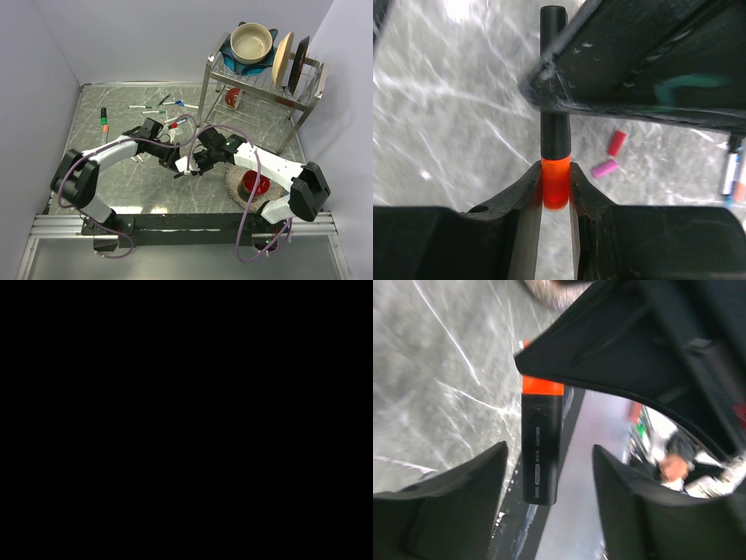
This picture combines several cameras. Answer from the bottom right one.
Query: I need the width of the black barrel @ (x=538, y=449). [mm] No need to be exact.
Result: 24 mm
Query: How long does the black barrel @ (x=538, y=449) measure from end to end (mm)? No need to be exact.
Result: 82 mm
